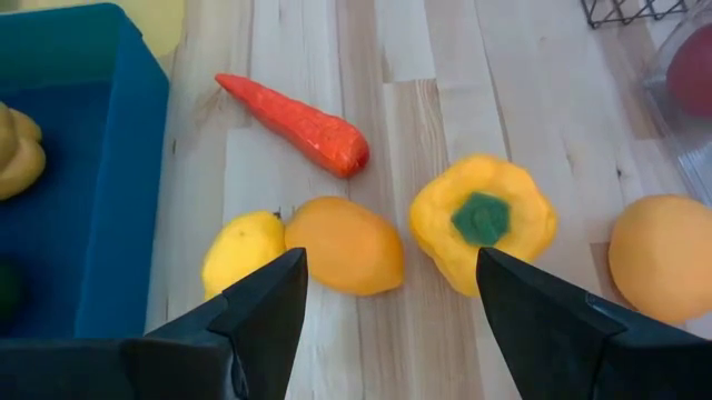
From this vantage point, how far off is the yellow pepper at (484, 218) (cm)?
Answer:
18.5 cm
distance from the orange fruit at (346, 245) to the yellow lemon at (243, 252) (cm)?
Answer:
6.5 cm
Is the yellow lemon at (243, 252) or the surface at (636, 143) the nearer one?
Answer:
the yellow lemon at (243, 252)
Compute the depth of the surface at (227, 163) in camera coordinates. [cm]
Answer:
28.7 cm
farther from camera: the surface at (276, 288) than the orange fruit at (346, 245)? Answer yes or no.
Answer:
no
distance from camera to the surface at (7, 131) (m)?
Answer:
0.254 m
